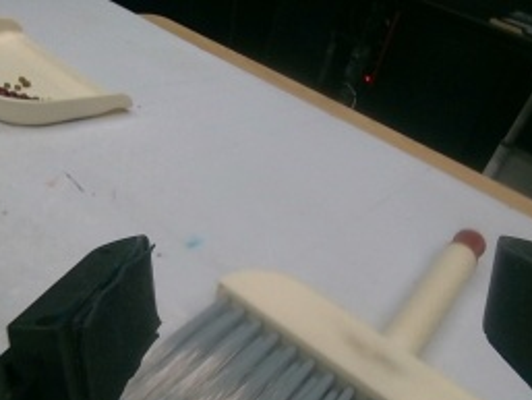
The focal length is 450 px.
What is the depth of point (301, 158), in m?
0.375
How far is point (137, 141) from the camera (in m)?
0.332
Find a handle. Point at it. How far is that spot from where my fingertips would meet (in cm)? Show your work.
Where the fingertips would meet: at (320, 283), depth ≈ 11.2 cm
Handle: at (408, 332), depth ≈ 21.6 cm
Ahead = object depth − fingertip depth = 21.6 − 11.2 = 10.4 cm
Right of the fingertips ≈ 5.1 cm
Down from the fingertips ≈ 3.1 cm
Total distance = √(ahead² + right² + down²) = √(10.4² + 5.1² + 3.1²) = 12.0 cm
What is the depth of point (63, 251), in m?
0.226
